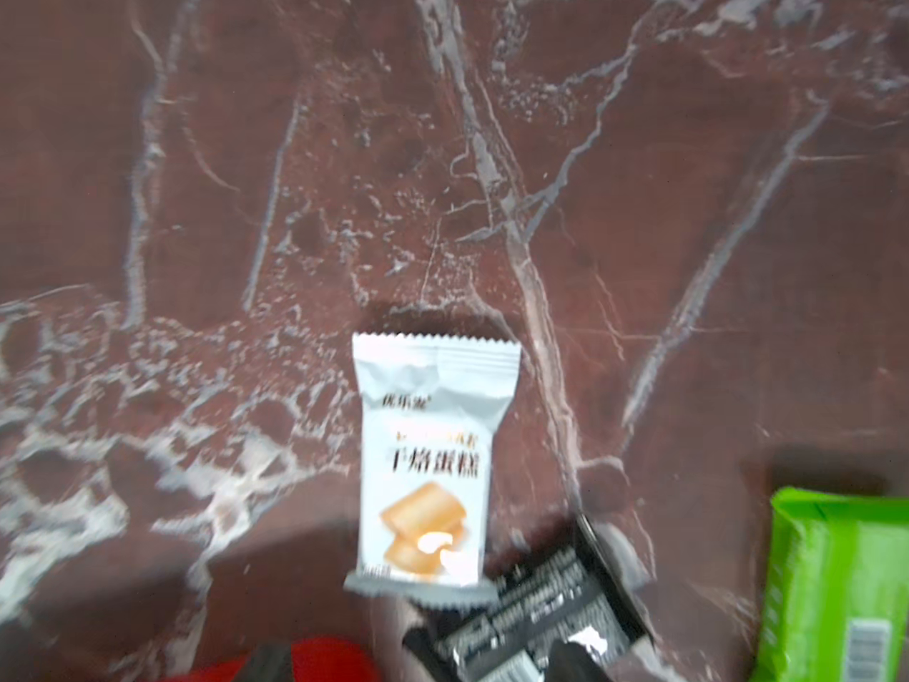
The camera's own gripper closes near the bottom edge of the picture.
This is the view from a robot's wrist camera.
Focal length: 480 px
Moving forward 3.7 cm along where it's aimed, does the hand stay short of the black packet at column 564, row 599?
yes
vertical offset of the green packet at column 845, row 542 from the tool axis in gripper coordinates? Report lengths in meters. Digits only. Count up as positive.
-0.03
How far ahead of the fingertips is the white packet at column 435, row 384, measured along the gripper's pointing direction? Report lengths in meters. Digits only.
0.08
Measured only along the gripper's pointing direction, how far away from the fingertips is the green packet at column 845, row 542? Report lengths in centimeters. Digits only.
6
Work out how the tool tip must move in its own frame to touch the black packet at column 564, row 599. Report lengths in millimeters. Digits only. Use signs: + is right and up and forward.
+52, -50, +60
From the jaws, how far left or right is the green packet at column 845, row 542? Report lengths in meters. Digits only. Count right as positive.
+0.15
